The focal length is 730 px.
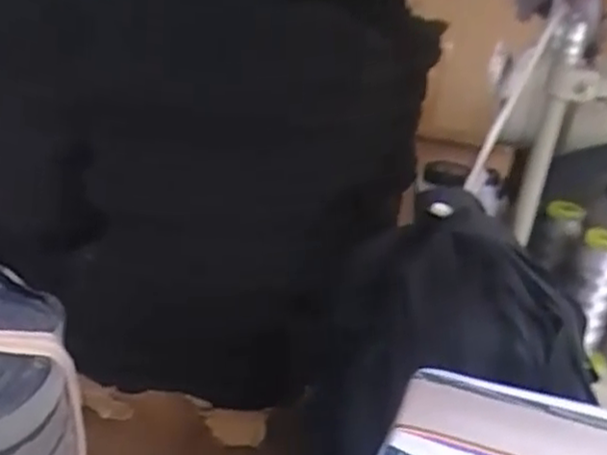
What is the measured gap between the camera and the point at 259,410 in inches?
25.93

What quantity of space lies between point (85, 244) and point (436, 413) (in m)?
0.397

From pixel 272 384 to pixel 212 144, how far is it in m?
0.226

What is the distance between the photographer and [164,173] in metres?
0.716

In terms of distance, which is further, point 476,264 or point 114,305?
point 114,305

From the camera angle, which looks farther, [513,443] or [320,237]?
[320,237]

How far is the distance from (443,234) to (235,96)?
0.184 metres

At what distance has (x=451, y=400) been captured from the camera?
0.400m

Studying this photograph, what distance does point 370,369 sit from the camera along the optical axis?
0.623 m

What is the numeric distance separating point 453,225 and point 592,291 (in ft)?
0.461

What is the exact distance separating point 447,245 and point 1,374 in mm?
331

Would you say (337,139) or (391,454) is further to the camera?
(337,139)

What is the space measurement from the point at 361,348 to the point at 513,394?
0.211 metres

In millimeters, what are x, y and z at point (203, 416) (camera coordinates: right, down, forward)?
(-89, 168, 653)

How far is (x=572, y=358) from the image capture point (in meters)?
0.514

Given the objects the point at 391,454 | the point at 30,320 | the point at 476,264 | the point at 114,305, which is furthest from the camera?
the point at 114,305

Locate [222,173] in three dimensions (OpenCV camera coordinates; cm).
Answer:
(-7.6, -5.1, 69.7)

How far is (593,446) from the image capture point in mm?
368

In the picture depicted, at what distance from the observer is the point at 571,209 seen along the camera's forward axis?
654 mm

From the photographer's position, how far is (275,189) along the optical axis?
735 mm

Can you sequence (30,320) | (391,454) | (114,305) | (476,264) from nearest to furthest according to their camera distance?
(391,454) → (476,264) → (30,320) → (114,305)

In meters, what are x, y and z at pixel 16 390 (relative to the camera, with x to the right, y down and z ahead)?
(-0.191, 0.109, 0.498)

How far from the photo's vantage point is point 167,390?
646 mm
